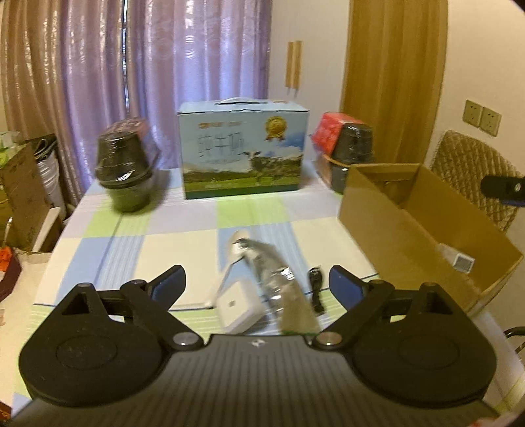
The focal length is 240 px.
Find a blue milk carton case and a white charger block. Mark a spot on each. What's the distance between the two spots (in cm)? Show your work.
Blue milk carton case: at (243, 149), depth ~ 50.9 cm
White charger block: at (238, 308), depth ~ 28.8 cm
Offset in the image plane ~ 25.0 cm
Depth offset = 50.9 - 28.8 = 22.1 cm
Total distance = sqrt(offset in the image plane**2 + depth offset**2) = sqrt(25.0**2 + 22.1**2) = 33.4 cm
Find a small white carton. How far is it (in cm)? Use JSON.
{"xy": [461, 261], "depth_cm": 30.1}
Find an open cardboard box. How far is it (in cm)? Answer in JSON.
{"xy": [394, 227], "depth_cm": 33.5}
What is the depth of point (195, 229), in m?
0.46
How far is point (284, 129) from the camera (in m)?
0.50
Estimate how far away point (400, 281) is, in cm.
32.4
